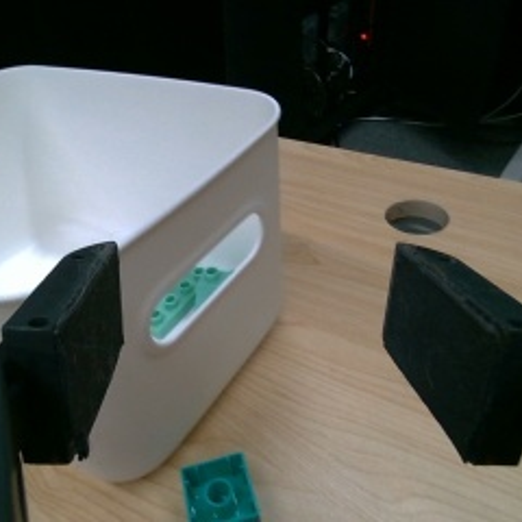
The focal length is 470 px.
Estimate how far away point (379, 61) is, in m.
1.811
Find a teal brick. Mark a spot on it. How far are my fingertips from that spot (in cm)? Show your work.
Where the fingertips would meet: at (253, 288), depth ~ 11.2 cm
Teal brick: at (222, 492), depth ~ 22.2 cm
Forward = object depth - fingertip depth = 22.2 - 11.2 = 11.0 cm
Right of the fingertips ~ -0.6 cm
Down from the fingertips ~ 10.3 cm
Straight-line distance = sqrt(forward**2 + right**2 + down**2) = sqrt(11.0**2 + (-0.6)**2 + 10.3**2) = 15.1 cm
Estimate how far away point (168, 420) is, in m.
0.231
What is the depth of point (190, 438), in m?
0.264
